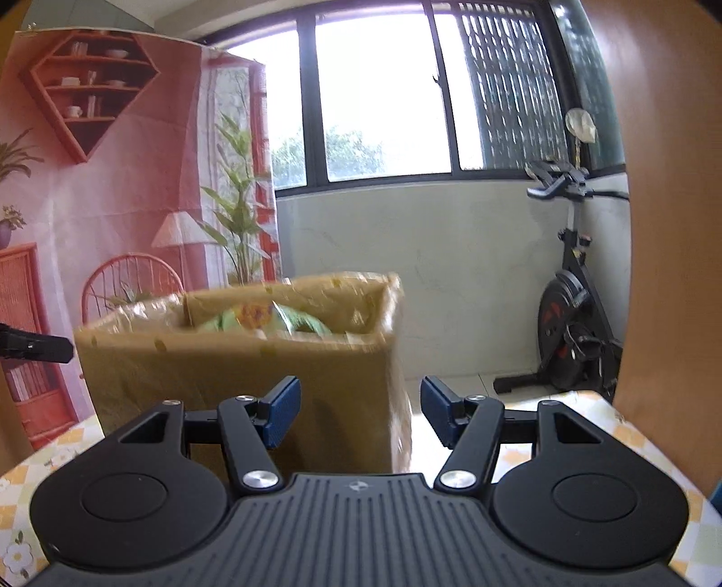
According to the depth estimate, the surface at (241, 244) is 128.1 centimetres from the camera.
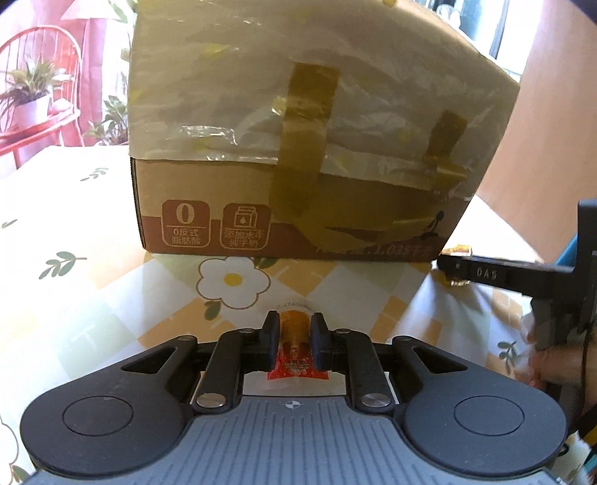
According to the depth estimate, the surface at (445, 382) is 6.2 centimetres from the camera.
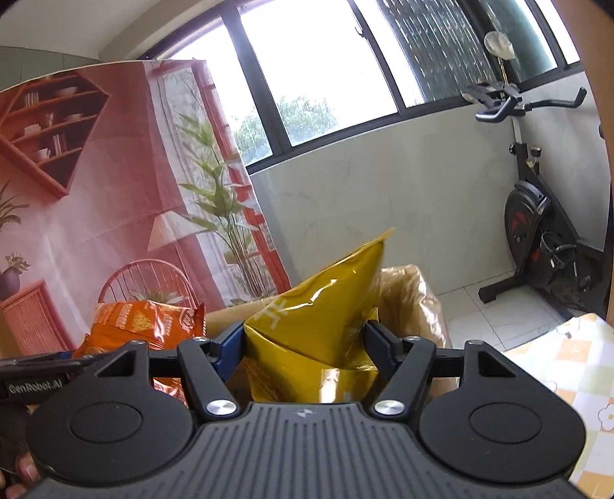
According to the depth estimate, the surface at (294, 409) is 5.6 centimetres from the camera.
